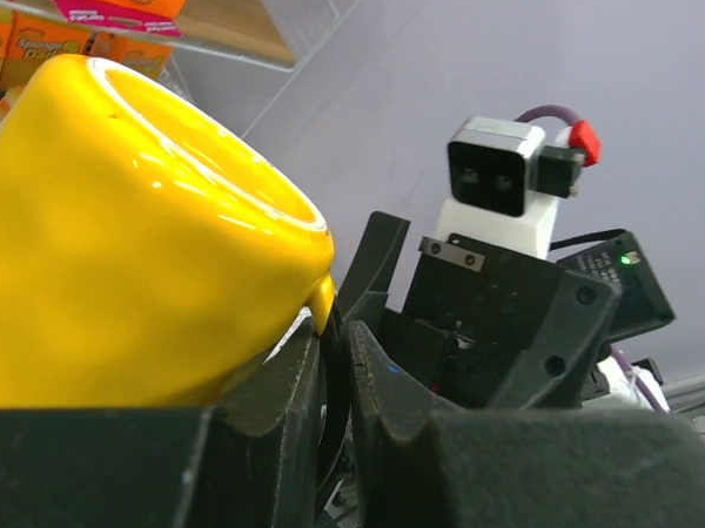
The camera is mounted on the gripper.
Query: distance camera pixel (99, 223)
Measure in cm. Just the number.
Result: 8.3
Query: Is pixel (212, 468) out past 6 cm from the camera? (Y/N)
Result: N
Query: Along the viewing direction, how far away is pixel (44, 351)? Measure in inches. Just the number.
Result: 3.5
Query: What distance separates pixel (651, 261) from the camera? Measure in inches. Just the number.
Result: 24.0
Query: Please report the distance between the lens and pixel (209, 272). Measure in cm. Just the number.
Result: 8.8
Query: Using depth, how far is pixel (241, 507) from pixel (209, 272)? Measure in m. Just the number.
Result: 0.050
